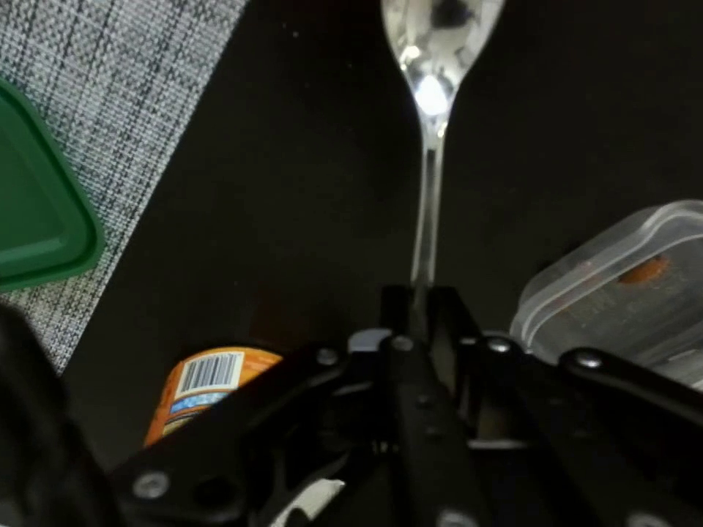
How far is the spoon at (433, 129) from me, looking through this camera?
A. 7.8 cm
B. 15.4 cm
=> B. 15.4 cm
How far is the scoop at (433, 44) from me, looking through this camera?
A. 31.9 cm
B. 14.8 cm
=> B. 14.8 cm
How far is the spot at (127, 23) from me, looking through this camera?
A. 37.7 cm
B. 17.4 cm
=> B. 17.4 cm
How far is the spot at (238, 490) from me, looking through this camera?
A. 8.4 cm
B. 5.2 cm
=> A. 8.4 cm
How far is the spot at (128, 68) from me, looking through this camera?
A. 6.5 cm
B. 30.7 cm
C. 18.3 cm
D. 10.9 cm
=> C. 18.3 cm
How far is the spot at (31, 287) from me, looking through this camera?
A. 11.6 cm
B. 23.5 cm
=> B. 23.5 cm
